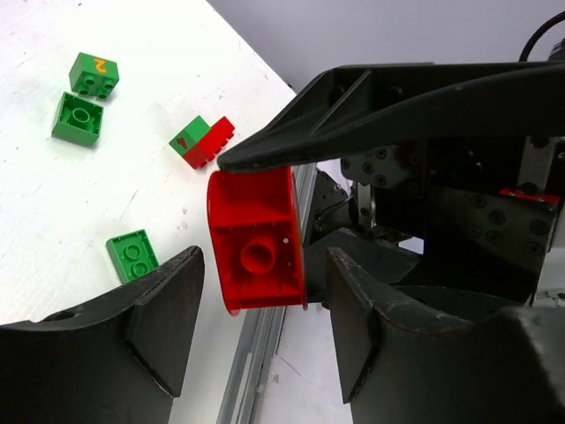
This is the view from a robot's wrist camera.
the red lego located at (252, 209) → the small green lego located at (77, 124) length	231 millimeters.
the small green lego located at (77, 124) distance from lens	285 millimeters.
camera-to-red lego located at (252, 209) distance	131 millimeters.
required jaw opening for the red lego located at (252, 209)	32 millimeters.
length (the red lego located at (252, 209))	53 millimeters.
